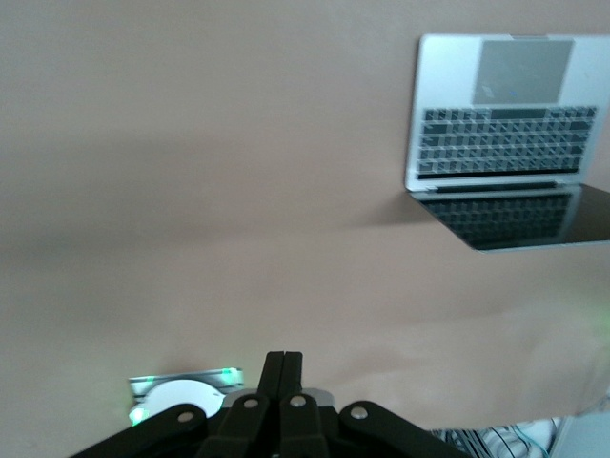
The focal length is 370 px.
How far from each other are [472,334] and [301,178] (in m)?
0.461

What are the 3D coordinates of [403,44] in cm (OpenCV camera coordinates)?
(12.5, -24.7, 48.1)

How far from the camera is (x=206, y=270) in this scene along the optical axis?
581mm

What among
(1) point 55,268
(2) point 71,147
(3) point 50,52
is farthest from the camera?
(1) point 55,268

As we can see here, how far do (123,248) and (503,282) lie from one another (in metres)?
0.648

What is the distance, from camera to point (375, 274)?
2.052ft

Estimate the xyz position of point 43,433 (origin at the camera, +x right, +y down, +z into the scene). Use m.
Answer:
(-0.489, 0.370, 0.678)

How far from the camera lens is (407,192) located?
0.570 meters

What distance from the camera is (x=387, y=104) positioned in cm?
51.0

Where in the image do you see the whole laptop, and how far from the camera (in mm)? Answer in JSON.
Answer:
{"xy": [501, 123], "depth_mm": 538}

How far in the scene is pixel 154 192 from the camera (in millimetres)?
519

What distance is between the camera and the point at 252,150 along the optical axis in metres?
0.513

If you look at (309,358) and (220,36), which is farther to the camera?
(309,358)

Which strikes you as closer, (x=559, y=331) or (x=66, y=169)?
(x=66, y=169)

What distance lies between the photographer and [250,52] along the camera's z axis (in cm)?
46.2

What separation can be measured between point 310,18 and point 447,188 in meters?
0.312

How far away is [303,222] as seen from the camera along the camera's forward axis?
569 mm

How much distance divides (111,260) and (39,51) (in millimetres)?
285
